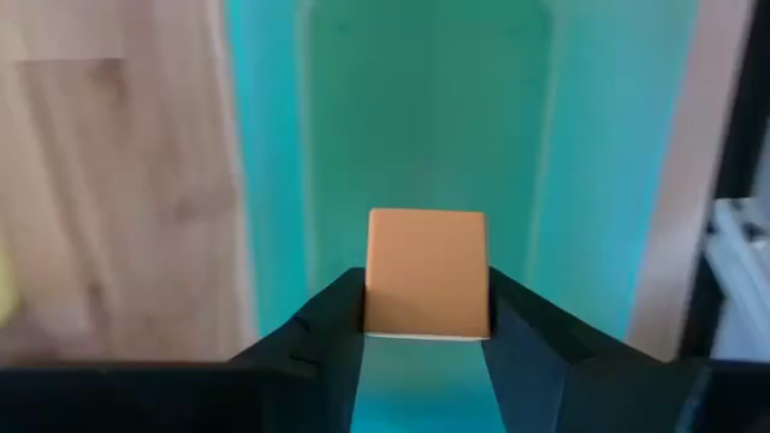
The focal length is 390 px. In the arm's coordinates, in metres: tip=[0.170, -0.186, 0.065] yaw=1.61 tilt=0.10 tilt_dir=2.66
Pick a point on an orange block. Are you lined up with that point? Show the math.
Orange block: pixel (428, 271)
Where the gripper would land: (423, 288)
Offset right in the image ≈ -0.001 m
Offset up in the image ≈ 0.011 m
Image right, in the arm's axes = (cos(yaw), sin(yaw)) = (cos(1.61), sin(1.61)) = (-0.039, 0.999)
Image up, in the arm's axes = (-sin(yaw), cos(yaw)) = (-0.999, -0.039)
Move = offset right × image right + offset up × image up = -0.001 × (-0.039, 0.999) + 0.011 × (-0.999, -0.039) = (-0.011, -0.001) m
New position = tip + move = (0.170, -0.186) + (-0.011, -0.001) = (0.159, -0.187) m
Length of the move = √((-0.011)² + (-0.001)²) = 0.011 m
Lined up (within 0.02 m)? 0.011 < 0.02, so yes
